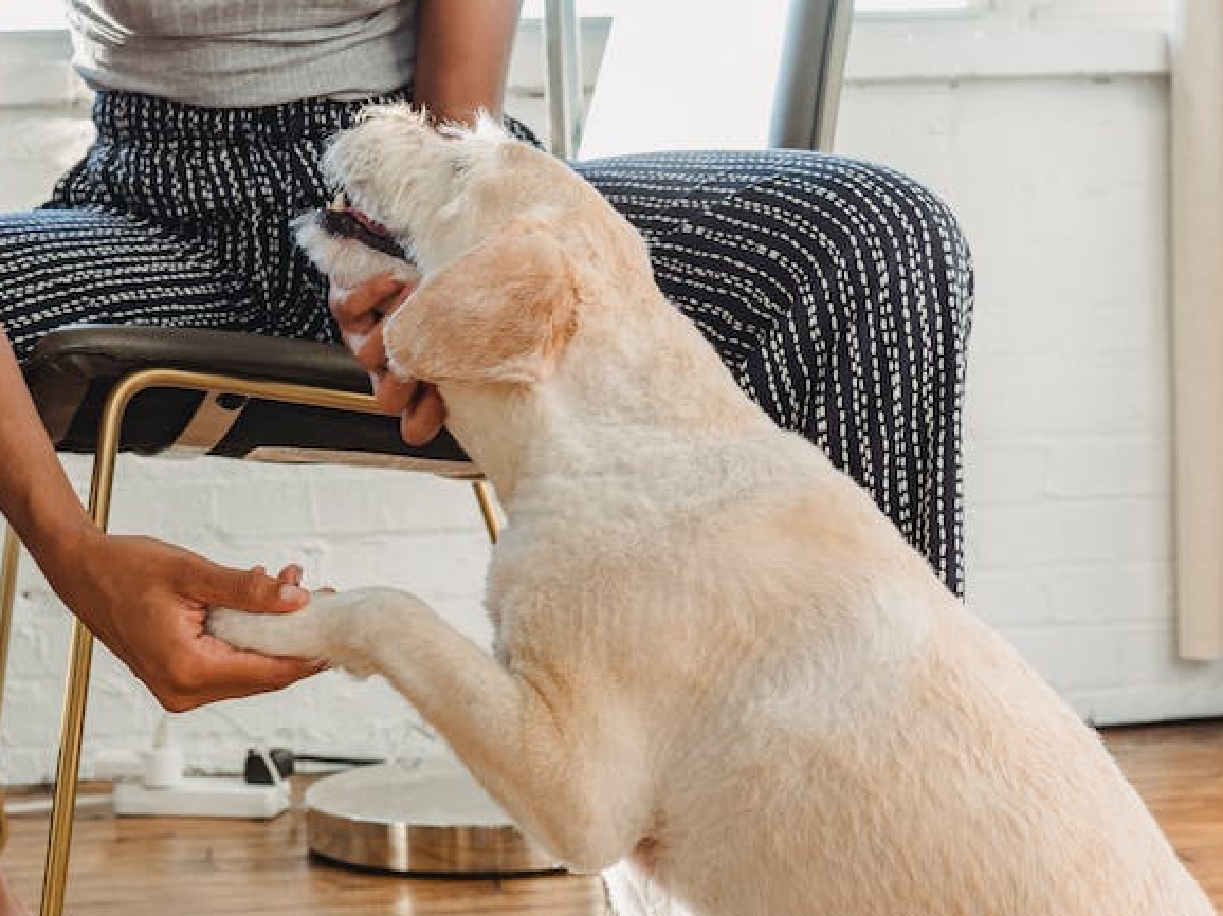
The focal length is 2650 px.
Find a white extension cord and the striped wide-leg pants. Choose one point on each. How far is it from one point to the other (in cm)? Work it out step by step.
White extension cord: pixel (191, 790), depth ≈ 238.8 cm
Striped wide-leg pants: pixel (183, 252), depth ≈ 149.0 cm
Difference in the image plane ≈ 35.1 cm
Depth difference = 238.8 - 149.0 = 89.8 cm
Distance = sqrt(difference in the image plane^2 + depth difference^2) = sqrt(35.1^2 + 89.8^2) = 96.4 cm
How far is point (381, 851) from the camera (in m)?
2.090
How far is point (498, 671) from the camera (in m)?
1.196
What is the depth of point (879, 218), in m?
1.389
